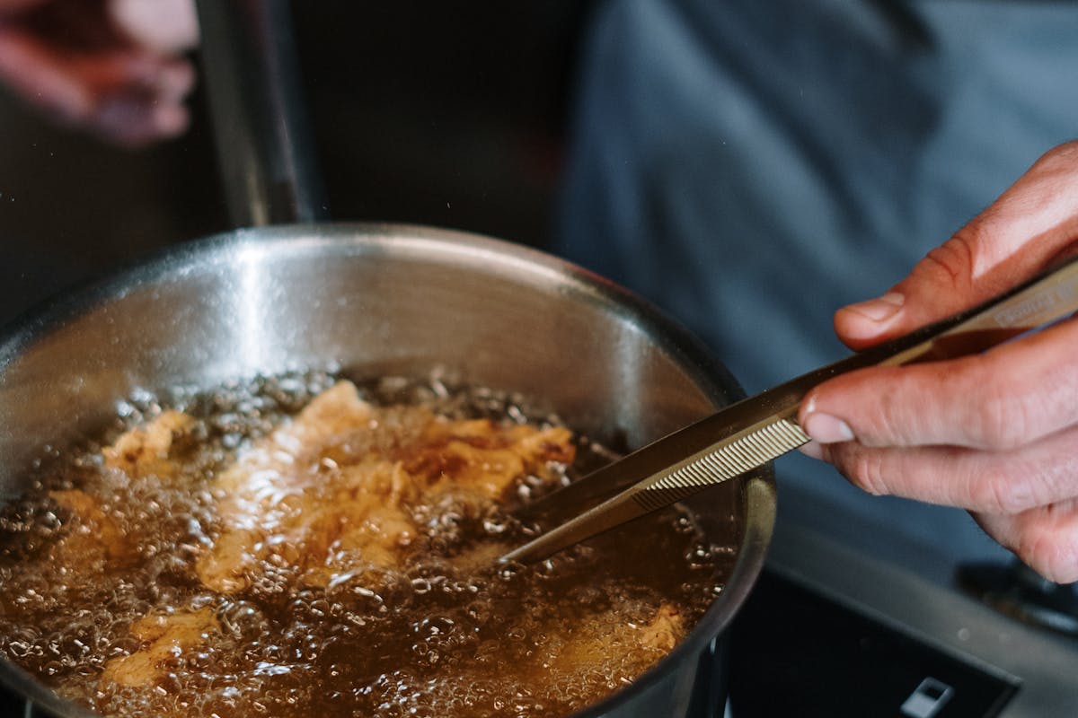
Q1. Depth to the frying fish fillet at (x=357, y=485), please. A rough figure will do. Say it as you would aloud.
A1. Forty-one centimetres

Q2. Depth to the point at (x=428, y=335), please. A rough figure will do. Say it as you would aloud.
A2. Forty-six centimetres

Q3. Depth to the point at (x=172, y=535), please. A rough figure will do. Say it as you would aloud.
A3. Thirty-nine centimetres

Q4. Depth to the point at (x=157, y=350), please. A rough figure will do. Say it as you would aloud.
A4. Forty-four centimetres

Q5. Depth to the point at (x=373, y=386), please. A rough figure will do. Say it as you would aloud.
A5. Forty-six centimetres

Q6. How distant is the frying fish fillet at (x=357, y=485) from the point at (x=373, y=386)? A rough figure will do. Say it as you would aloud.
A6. Six centimetres

